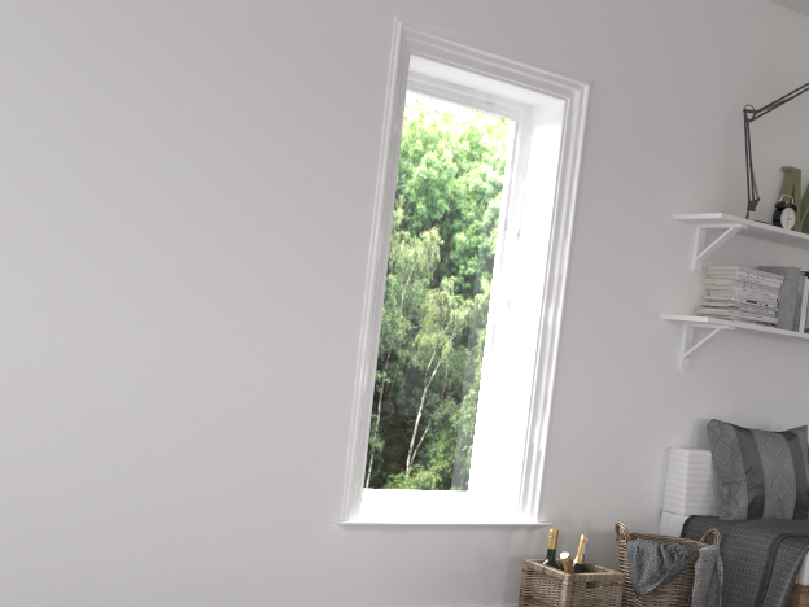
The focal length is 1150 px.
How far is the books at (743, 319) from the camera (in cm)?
490.0
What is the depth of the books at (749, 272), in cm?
488.1
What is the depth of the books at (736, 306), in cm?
491.4
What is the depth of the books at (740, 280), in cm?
489.7
